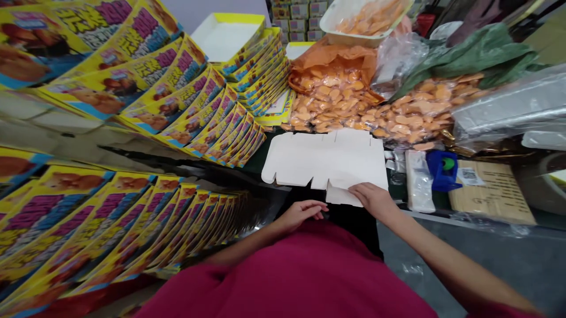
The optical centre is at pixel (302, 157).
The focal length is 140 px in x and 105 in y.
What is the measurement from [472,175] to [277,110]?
0.826 meters

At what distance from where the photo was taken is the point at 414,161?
1.701ft

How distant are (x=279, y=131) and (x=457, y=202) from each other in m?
0.727

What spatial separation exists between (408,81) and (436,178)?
1.595 feet

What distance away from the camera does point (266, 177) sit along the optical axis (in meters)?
0.547

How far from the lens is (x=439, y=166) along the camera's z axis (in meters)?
0.476

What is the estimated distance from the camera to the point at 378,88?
64.8 centimetres

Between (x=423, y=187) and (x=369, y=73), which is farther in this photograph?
(x=369, y=73)

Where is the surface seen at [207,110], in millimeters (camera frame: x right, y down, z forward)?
(-199, -130, 295)

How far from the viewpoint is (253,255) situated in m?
0.243

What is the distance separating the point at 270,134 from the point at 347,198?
19.17 inches

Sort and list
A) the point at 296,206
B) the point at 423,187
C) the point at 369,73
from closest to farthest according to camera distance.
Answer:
the point at 296,206 < the point at 423,187 < the point at 369,73

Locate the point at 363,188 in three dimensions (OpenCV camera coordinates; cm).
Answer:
(13.5, 8.9, 31.2)

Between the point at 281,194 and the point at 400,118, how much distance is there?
1.058m

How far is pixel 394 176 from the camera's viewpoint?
20.09 inches

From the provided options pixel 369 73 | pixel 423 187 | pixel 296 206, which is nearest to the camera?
pixel 296 206

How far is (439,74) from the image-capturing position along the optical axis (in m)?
0.541

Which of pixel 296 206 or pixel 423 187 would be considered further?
pixel 423 187

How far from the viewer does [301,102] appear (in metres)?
0.690

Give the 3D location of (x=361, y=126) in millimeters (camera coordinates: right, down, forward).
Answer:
(271, -188, 647)

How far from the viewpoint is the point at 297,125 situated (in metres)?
0.643

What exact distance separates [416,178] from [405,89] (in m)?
0.474
